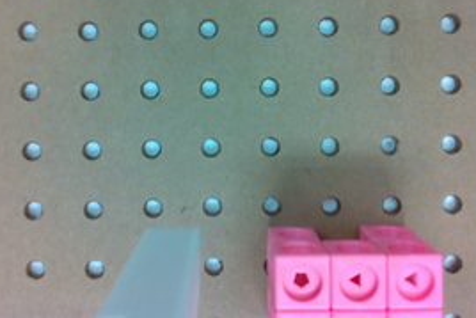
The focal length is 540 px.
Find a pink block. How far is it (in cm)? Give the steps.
Pixel: (359, 272)
Opposite edges: (333, 275), (386, 275)
Size in the image = 386 - 333 = 53 px
Real size ≈ 1.9 cm
Depth = focal length · real size / size in the image = 540 · 1.9 / 53 = 19.4 cm
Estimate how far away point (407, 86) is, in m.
0.23
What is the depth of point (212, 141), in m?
0.23
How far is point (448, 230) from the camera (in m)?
0.23
